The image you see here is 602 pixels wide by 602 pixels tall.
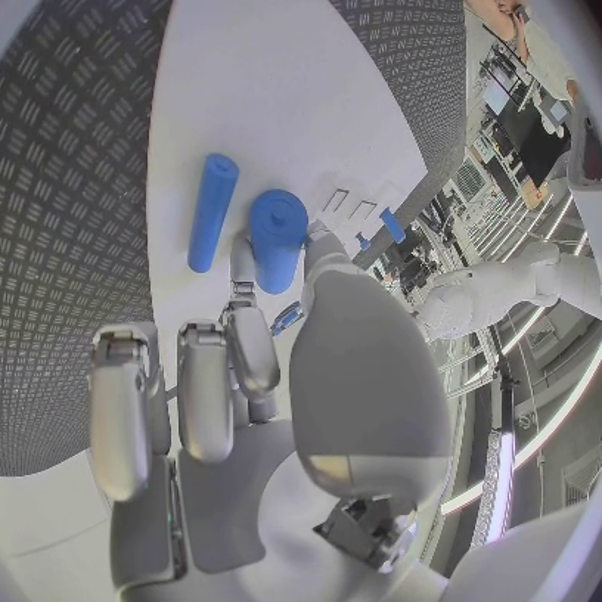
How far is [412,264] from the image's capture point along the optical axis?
170.5cm

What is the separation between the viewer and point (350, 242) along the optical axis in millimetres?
275

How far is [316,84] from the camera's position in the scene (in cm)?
7.1

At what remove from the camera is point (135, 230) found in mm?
69

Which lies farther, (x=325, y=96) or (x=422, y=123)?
(x=422, y=123)

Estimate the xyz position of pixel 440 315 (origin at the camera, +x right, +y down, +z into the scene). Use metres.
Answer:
(0.282, 0.021, 0.350)

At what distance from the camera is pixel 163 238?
8.1 centimetres

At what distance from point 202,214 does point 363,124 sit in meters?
0.11

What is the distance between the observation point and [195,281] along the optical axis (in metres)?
0.12

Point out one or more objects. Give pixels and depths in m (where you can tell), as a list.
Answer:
- thin blue rod (211,213): 0.072 m
- thick blue cylinder (278,236)

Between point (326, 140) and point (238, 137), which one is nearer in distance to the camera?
point (238, 137)

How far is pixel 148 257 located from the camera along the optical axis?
8.4 centimetres

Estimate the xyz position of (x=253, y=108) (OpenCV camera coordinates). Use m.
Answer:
(-0.018, -0.062, 0.064)

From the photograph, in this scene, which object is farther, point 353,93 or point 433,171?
point 433,171

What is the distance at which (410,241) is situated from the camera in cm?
168.1

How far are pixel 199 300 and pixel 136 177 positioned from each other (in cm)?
10.0

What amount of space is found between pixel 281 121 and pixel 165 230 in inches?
2.69

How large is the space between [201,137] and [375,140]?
0.13 meters
